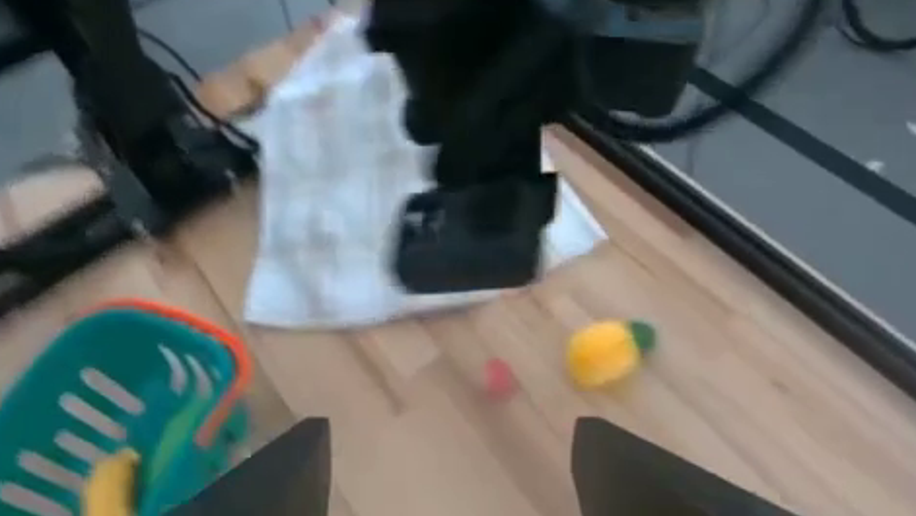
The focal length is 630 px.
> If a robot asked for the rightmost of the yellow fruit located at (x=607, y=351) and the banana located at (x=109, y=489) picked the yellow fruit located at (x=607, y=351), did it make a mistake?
no
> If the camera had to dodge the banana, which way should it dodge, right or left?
right
